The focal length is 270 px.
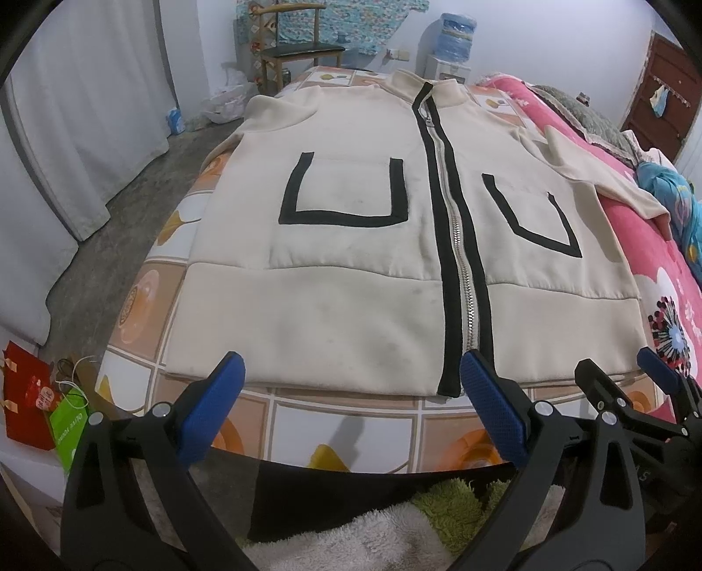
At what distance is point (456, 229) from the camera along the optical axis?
236 millimetres

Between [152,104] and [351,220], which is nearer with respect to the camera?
[351,220]

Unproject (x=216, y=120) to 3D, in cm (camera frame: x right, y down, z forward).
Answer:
(-83.5, -99.0, 130.1)

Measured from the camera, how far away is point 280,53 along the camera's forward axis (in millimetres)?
1030

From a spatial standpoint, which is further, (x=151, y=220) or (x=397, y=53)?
(x=397, y=53)

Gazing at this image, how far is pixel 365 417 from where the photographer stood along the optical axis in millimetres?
159

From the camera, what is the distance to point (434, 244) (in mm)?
223

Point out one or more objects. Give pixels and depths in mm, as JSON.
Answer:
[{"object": "cream jacket", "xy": [351, 245], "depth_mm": 225}, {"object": "tiled sheet", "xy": [342, 421], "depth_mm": 158}]

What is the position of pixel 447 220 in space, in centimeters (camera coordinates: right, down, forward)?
(9.1, -5.7, 24.1)

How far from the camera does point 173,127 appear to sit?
4.076 ft

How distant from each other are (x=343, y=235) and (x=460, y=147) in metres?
0.249

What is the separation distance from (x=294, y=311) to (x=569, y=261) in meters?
0.286

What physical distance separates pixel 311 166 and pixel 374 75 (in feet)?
1.612

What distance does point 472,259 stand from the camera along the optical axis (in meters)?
0.218

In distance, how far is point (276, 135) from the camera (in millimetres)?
301

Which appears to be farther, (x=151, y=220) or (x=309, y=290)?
(x=151, y=220)

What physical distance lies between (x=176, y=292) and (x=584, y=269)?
1.362ft

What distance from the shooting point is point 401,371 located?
0.556ft
